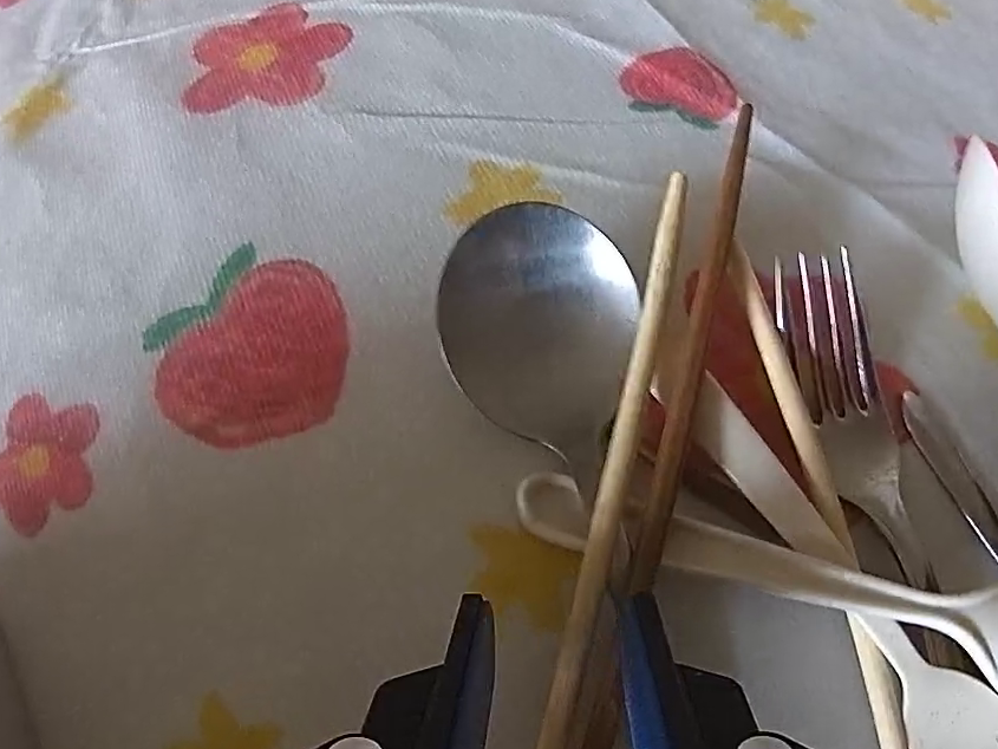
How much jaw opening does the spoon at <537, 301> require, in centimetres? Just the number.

4.1

